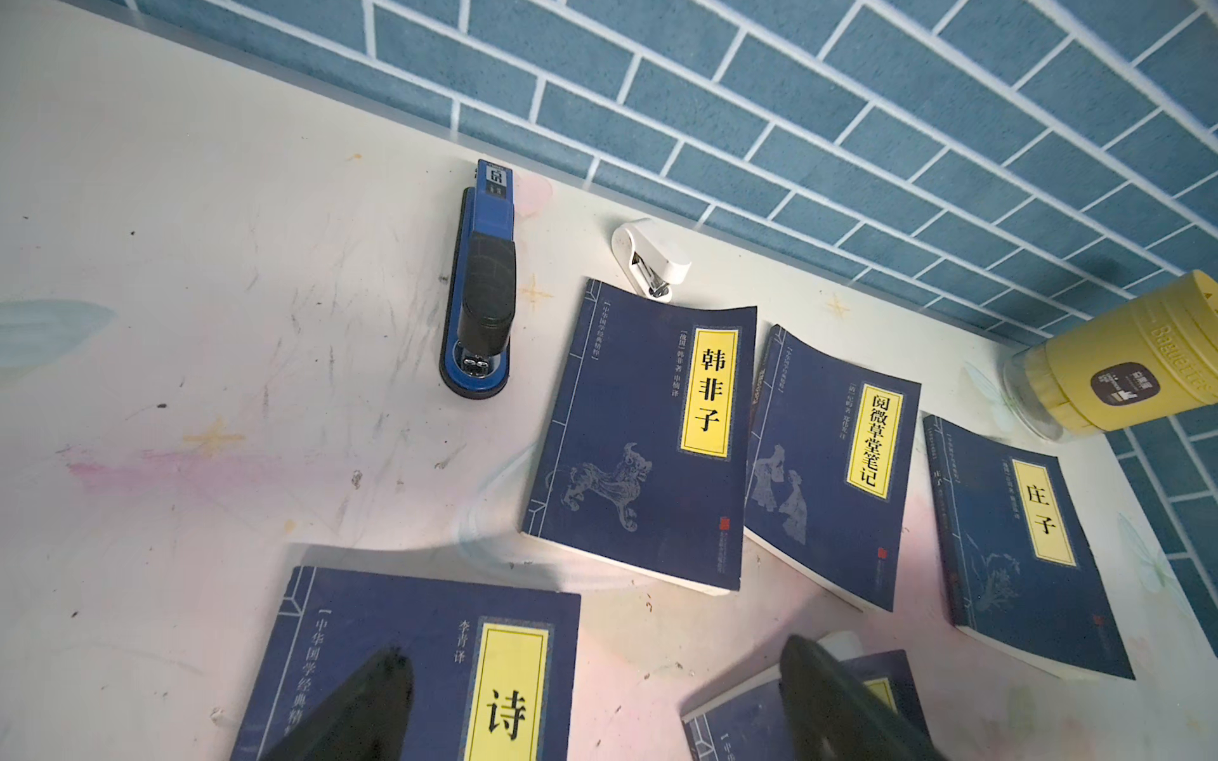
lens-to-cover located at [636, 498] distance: 260 millimeters.
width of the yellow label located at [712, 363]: 31 millimeters.
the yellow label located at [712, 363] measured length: 87 millimeters.
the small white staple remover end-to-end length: 62 millimeters.
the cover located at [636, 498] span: 177 millimeters.
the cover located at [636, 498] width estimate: 126 millimeters.
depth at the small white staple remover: 315 millimeters.
